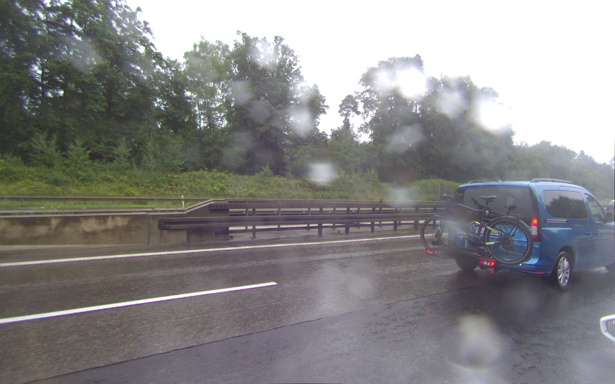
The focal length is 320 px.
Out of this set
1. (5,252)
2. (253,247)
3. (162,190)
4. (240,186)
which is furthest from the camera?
(240,186)

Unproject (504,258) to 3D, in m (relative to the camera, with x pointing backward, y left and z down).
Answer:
(-4.58, -2.82, 0.89)

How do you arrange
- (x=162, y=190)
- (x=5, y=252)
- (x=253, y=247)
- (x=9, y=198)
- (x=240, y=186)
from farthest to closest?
(x=240, y=186) → (x=162, y=190) → (x=9, y=198) → (x=253, y=247) → (x=5, y=252)

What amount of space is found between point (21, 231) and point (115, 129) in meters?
38.7

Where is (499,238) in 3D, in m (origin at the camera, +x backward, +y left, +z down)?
(-4.70, -2.82, 0.64)

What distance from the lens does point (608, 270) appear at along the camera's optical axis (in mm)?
6474

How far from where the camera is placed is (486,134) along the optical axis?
62019mm

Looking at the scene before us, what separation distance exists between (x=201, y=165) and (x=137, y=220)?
3723 cm

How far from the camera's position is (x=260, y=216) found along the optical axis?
1037cm

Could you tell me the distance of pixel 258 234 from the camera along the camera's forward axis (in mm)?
11263

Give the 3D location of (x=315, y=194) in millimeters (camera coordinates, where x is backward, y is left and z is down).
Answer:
(-42155, -808, -46)

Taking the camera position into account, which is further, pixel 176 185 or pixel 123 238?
pixel 176 185

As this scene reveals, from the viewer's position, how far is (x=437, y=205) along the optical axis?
18.5ft

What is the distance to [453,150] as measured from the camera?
6454cm

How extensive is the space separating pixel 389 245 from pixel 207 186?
1255 inches

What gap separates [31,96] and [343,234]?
40.5 meters

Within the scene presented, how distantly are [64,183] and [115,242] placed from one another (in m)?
27.0

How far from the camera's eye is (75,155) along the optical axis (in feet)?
98.5

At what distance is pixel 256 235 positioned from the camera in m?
10.7

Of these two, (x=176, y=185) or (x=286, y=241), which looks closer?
(x=286, y=241)

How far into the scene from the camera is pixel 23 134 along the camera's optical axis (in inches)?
1473

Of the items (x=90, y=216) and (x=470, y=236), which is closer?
(x=470, y=236)

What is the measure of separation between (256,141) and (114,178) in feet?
72.1
